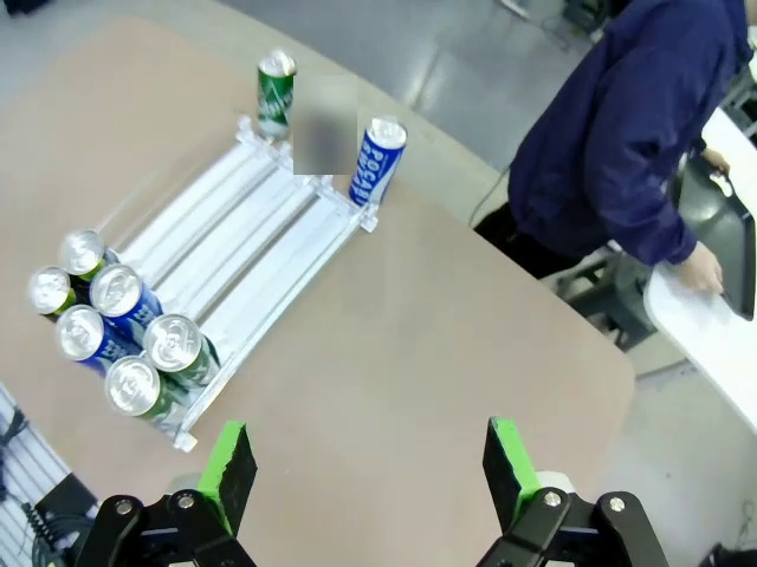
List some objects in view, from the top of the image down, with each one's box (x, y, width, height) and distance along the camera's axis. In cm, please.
green soda can: [258, 48, 39, 91], 48.0 cm
white table: [645, 109, 112, 323], 66.7 cm
blue soda can: [349, 117, 58, 89], 47.3 cm
white can rack: [116, 117, 261, 334], 51.9 cm
green soda can: [59, 229, 59, 58], 35.5 cm
blue soda can: [90, 265, 73, 80], 33.6 cm
green soda can: [27, 267, 51, 54], 33.4 cm
blue soda can: [56, 305, 85, 73], 31.5 cm
green soda can: [143, 314, 76, 75], 33.3 cm
green soda can: [105, 356, 82, 75], 31.2 cm

